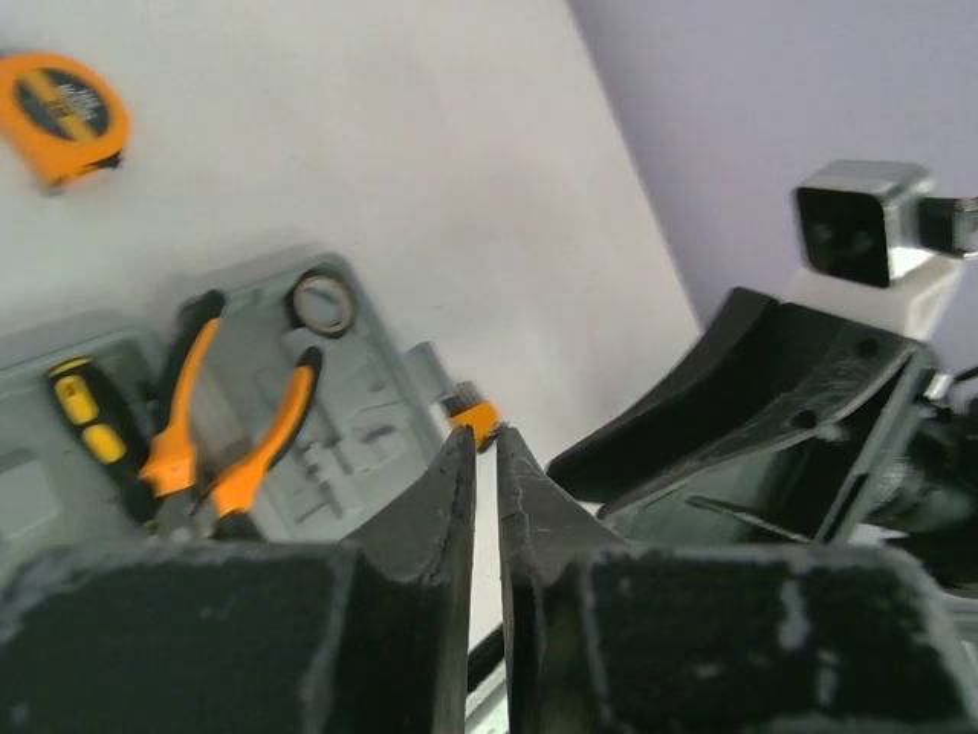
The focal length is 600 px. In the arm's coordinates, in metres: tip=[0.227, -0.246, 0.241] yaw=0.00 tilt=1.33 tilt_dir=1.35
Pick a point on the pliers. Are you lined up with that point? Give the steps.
Pliers: pixel (168, 470)
Spot straight below the gripper: (224, 517)
Offset right in the picture ≈ -0.030 m
Offset up in the picture ≈ 0.018 m
Picture right, in the arm's axes = (cos(yaw), sin(yaw)) = (cos(0.00), sin(0.00)) = (1.000, 0.000)
Picture up, in the arm's axes = (-sin(yaw), cos(yaw)) = (0.000, 1.000)
Move = offset right × picture right + offset up × picture up = -0.030 × (1.000, 0.000) + 0.018 × (0.000, 1.000) = (-0.030, 0.018) m
New position = tip + move = (0.227, -0.246) + (-0.030, 0.018) = (0.197, -0.228) m
Length of the move = √((-0.030)² + 0.018²) = 0.035 m
Lined up (within 0.02 m)? 0.035 ≥ 0.02, so no
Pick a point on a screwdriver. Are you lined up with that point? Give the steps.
Screwdriver: pixel (93, 409)
Spot straight below the gripper: (224, 517)
Offset right in the picture ≈ -0.063 m
Offset up in the picture ≈ 0.044 m
Picture right, in the arm's axes = (cos(yaw), sin(yaw)) = (cos(0.00), sin(0.00)) = (1.000, 0.000)
Picture up, in the arm's axes = (-sin(yaw), cos(yaw)) = (0.000, 1.000)
Move = offset right × picture right + offset up × picture up = -0.063 × (1.000, 0.000) + 0.044 × (0.000, 1.000) = (-0.063, 0.044) m
New position = tip + move = (0.227, -0.246) + (-0.063, 0.044) = (0.164, -0.202) m
Length of the move = √((-0.063)² + 0.044²) = 0.077 m
Lined up (within 0.02 m)? 0.077 ≥ 0.02, so no
